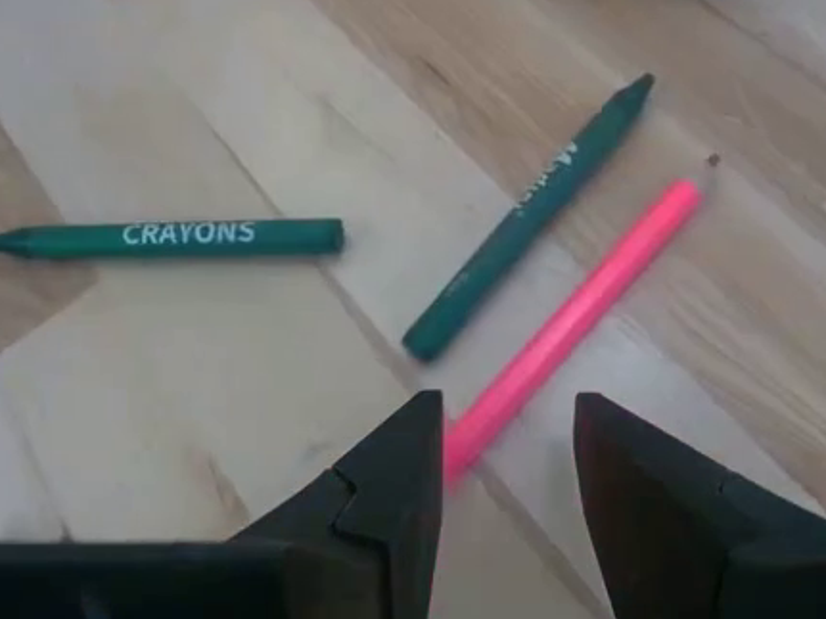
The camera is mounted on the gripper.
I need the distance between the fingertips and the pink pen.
23 mm
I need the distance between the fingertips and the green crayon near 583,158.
66 mm
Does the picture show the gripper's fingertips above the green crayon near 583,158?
no
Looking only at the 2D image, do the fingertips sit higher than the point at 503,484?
yes
